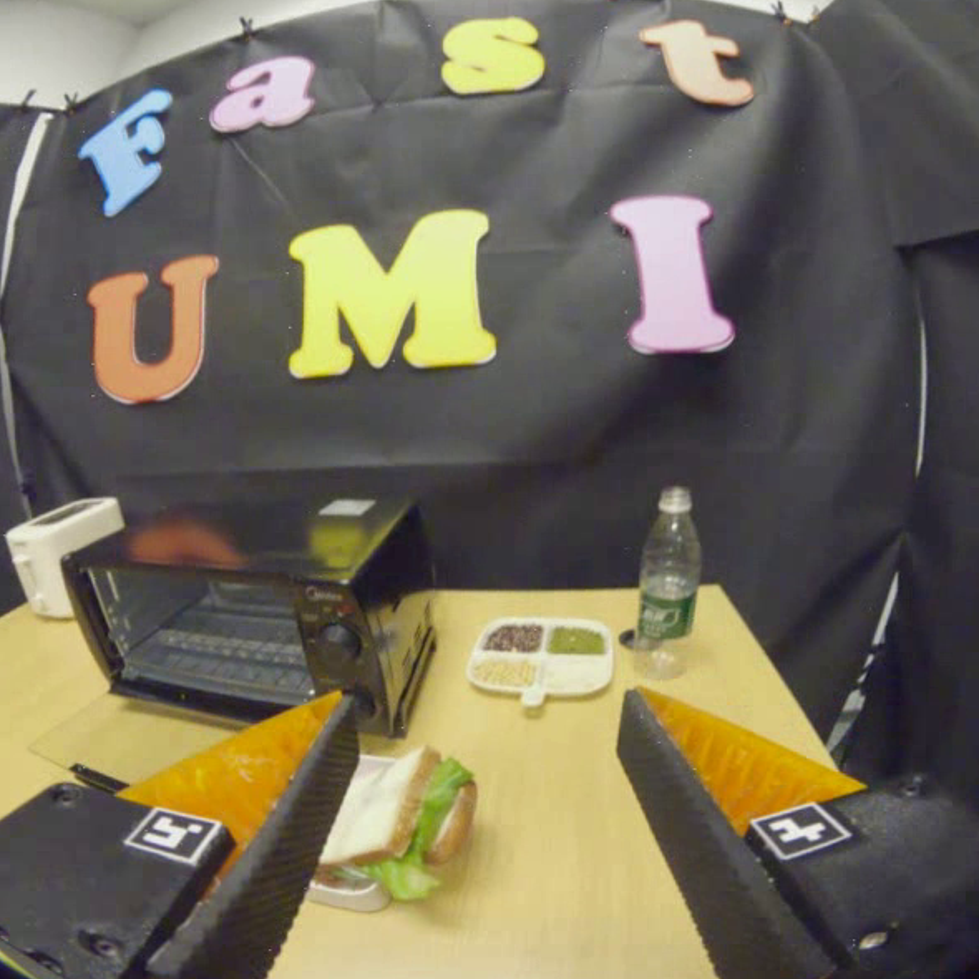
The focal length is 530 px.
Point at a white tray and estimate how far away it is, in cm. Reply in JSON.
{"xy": [561, 672], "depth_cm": 55.8}
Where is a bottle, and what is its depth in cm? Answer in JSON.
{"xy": [671, 556], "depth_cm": 51.3}
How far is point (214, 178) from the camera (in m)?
0.776
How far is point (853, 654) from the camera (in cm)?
82.5
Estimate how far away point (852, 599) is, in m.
0.808
